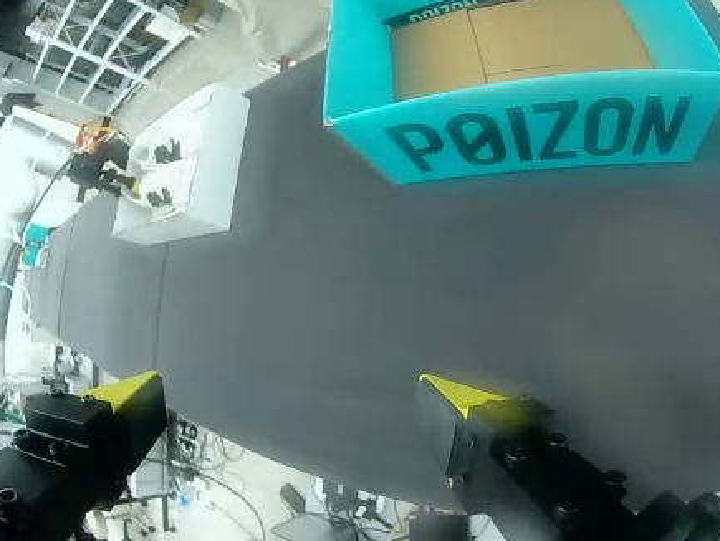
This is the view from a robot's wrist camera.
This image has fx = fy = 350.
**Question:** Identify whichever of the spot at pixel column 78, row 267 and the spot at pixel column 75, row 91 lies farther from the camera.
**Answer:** The spot at pixel column 75, row 91

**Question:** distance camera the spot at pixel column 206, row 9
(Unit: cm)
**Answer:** 244 cm

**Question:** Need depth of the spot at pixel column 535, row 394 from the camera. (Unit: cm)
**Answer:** 32 cm

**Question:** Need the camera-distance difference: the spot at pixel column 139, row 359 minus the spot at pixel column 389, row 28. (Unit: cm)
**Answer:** 25 cm

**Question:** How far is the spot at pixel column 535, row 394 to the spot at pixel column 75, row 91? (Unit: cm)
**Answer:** 553 cm

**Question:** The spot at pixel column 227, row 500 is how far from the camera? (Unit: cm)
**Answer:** 149 cm

